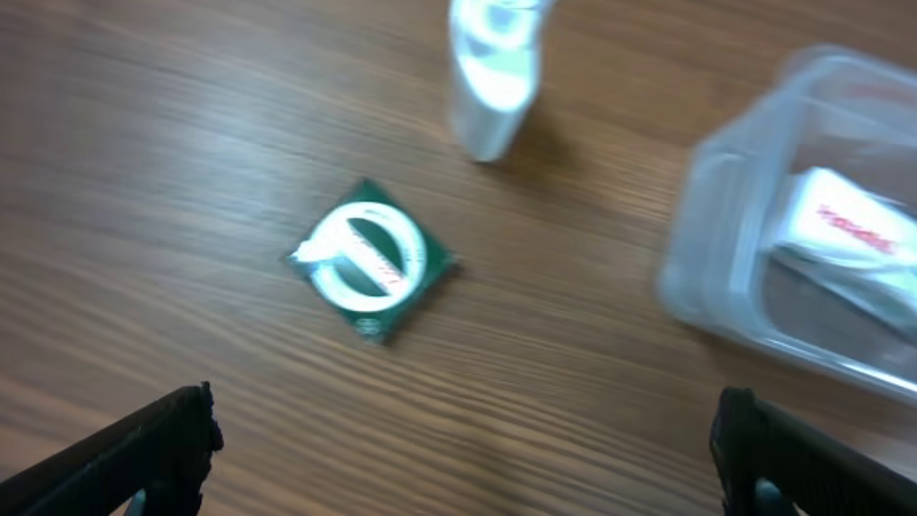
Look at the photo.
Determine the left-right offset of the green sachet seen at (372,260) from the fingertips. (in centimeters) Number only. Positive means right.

-4.8

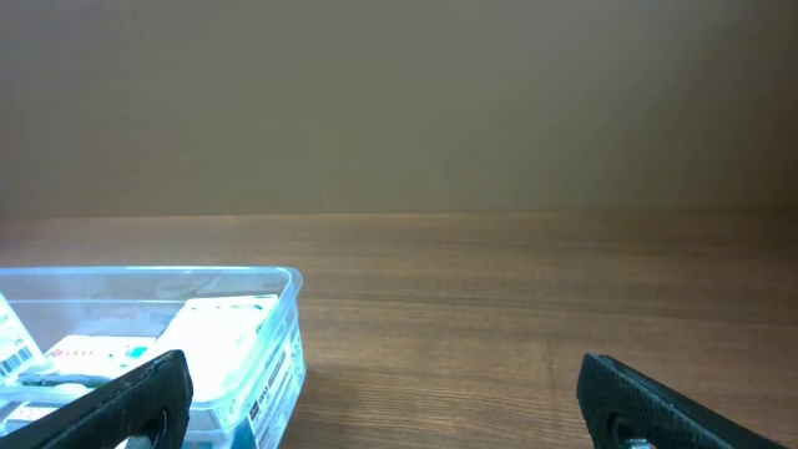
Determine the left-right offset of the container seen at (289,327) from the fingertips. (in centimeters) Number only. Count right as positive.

-7.8

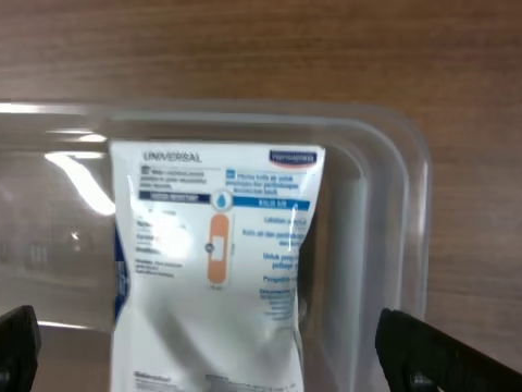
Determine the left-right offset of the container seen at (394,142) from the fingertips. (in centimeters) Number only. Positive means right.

+9.8

